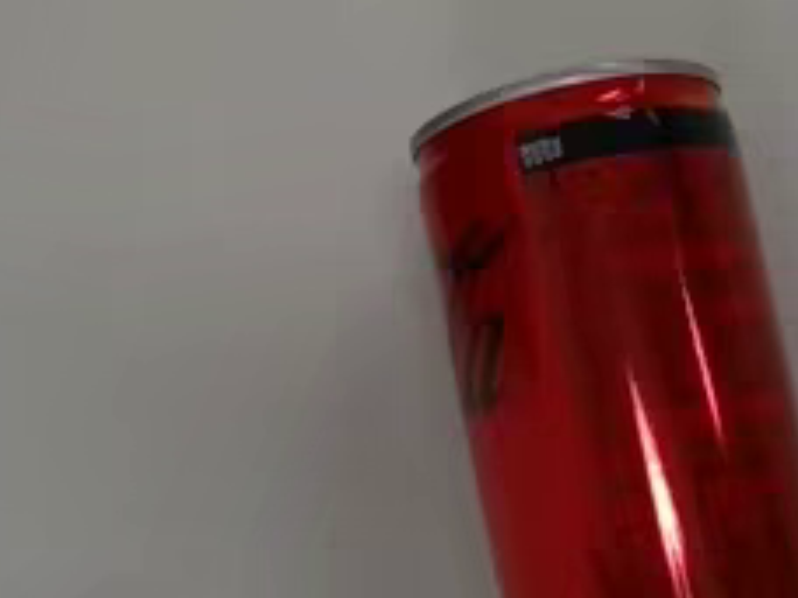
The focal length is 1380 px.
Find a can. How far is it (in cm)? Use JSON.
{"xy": [642, 414], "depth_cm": 19.8}
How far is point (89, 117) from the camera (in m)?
0.282
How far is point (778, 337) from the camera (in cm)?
21.1
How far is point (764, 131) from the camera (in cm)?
24.2
